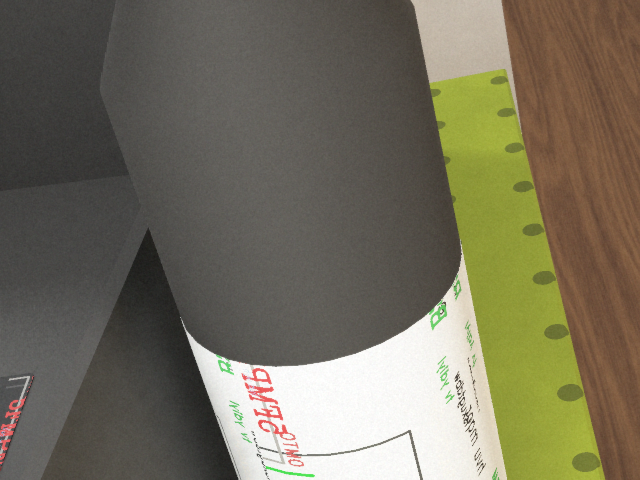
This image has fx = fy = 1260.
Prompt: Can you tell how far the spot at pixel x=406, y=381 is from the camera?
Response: About 0.359 meters.

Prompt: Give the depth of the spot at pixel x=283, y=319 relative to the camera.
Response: About 0.340 meters.

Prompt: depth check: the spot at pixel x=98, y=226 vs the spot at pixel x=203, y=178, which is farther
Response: The spot at pixel x=98, y=226.

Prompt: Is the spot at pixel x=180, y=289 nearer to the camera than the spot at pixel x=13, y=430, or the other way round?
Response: The spot at pixel x=180, y=289.

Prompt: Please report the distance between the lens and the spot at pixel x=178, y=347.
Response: About 0.414 meters.

